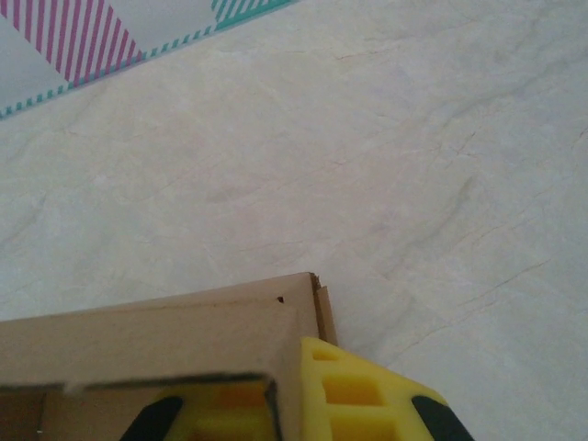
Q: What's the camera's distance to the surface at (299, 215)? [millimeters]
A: It's about 266 mm away.
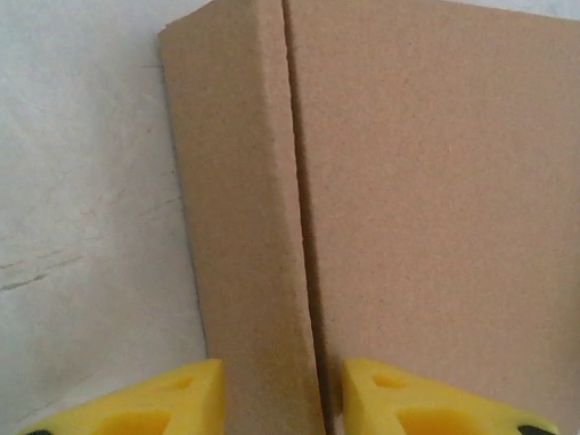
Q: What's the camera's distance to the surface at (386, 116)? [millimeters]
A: It's about 94 mm away.
